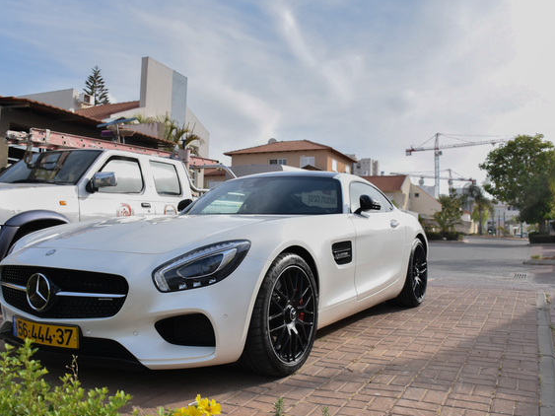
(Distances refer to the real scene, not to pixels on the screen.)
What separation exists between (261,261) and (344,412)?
1001 mm

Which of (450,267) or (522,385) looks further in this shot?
(450,267)

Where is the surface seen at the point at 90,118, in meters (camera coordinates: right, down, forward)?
(-5.41, -2.57, 14.06)

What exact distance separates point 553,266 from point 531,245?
2136 cm

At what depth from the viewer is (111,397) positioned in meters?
1.88

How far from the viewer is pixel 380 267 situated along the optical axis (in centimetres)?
487

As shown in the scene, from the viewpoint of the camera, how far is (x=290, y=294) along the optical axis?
337 cm

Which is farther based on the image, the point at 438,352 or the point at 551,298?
the point at 551,298

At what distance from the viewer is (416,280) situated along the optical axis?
6.01 meters

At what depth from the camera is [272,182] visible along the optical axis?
4739 mm

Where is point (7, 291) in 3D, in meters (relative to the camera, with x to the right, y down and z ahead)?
(-1.87, 0.58, 3.37)

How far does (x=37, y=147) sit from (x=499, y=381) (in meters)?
6.87

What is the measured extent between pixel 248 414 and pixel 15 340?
5.40ft

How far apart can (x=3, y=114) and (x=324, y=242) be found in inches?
466

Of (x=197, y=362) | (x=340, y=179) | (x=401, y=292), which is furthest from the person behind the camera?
(x=401, y=292)

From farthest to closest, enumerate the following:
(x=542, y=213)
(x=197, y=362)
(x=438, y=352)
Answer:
(x=542, y=213)
(x=438, y=352)
(x=197, y=362)

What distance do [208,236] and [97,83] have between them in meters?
63.2

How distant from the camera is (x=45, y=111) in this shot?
13.3 m

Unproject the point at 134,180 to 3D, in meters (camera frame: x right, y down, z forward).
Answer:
(-1.92, -0.36, 6.53)

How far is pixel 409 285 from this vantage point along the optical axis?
228 inches

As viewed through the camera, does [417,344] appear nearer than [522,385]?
No

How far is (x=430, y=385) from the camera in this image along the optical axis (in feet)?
10.6

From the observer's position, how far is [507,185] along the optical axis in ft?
169
